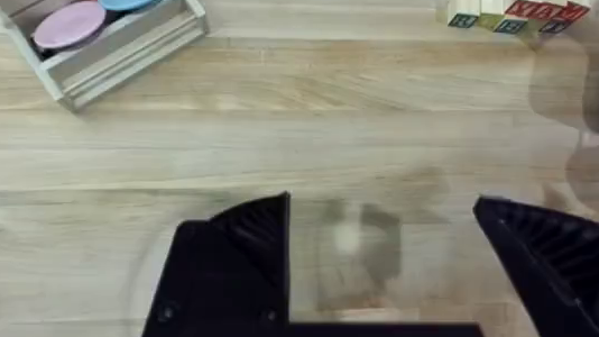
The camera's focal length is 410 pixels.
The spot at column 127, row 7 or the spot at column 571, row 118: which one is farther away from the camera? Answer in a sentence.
Of the spot at column 127, row 7 and the spot at column 571, row 118, the one sitting further away is the spot at column 571, row 118.
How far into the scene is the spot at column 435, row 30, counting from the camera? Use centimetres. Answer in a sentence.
The spot at column 435, row 30 lies at roughly 52.9 cm from the camera.
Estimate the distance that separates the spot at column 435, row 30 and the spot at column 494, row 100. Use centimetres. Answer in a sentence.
Taking depth into account, the spot at column 435, row 30 and the spot at column 494, row 100 are 11.4 cm apart.
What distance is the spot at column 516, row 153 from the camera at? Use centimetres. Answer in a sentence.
The spot at column 516, row 153 appears at a camera distance of 50.5 cm.
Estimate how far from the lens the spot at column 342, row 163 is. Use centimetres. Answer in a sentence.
In this image, the depth of the spot at column 342, row 163 is roughly 48.1 cm.
